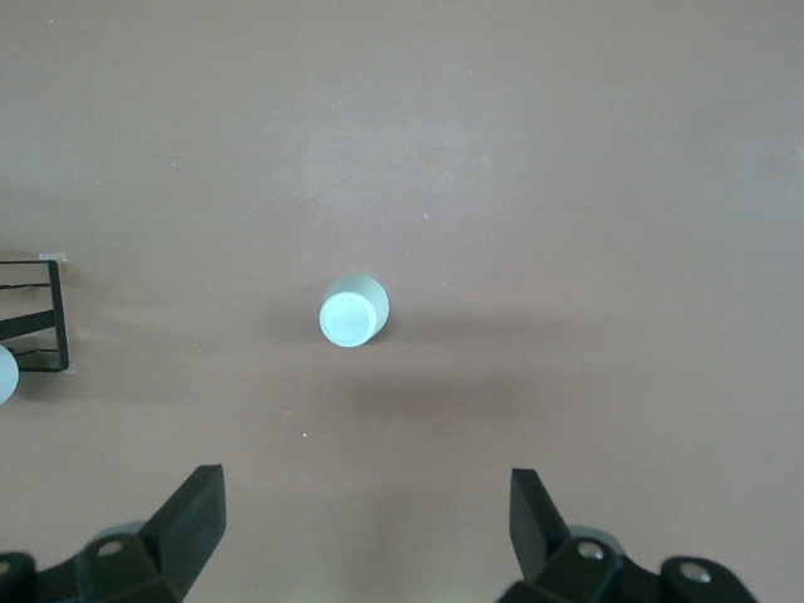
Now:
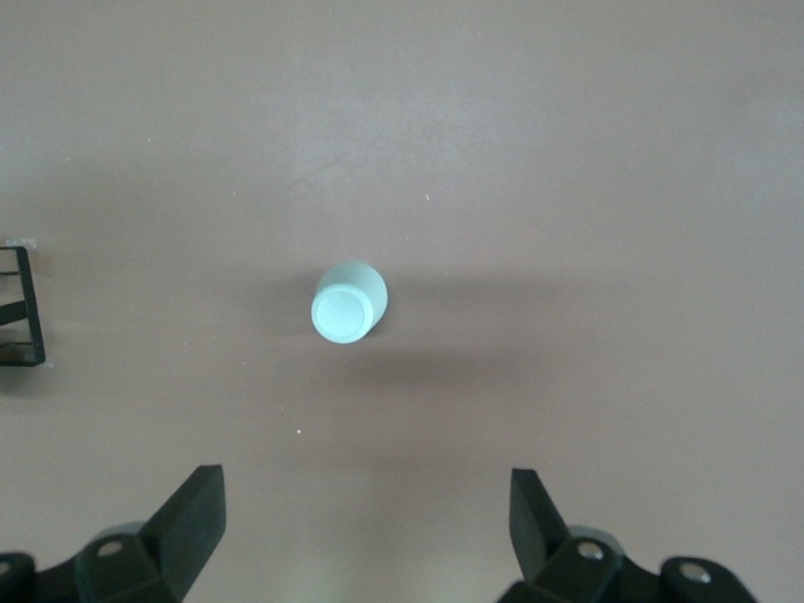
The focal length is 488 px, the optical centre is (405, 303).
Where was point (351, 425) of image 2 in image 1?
[354, 429]
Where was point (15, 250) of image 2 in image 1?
[47, 264]
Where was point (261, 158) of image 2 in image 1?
[275, 181]
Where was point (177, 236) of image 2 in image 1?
[196, 251]
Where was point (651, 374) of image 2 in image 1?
[635, 380]
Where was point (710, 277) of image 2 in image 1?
[686, 288]
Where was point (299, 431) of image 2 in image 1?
[305, 435]
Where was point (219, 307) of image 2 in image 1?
[232, 316]
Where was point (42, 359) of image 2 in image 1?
[65, 366]
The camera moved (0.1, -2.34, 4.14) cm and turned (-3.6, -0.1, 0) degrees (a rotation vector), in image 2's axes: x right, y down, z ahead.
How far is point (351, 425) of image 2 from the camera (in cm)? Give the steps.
Same point in image 1: (354, 429)
Lens distortion: small
With the camera's turn undone = (354, 429) rotated by (3.6, 0.1, 0) degrees = (356, 397)
Shift in y = 397 - 425 = -28 px
Pixels from centre = 397 - 303 = 94 px
Depth = (focal length * move down - pixels from centre * move ahead) / shift = (488 * (-2.34) - 94 * 4.14) / (-28) = (-1141.92 - 389.16) / (-28) = -1531.08 / (-28) = 54.7 cm
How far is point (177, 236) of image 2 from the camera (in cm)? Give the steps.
Same point in image 1: (196, 251)
Lens distortion: small
With the camera's turn undone = (196, 251) rotated by (3.6, 0.1, 0) degrees = (195, 220)
Shift in x = 195 - 177 = 18 px
Pixels from centre = 195 - 405 = -210 px
Depth = (focal length * move right - pixels from centre * move ahead) / shift = (488 * 0.1 - (-210) * 4.14) / 18 = (48.8 - (-869.4)) / 18 = 918.2 / 18 = 51.0 cm
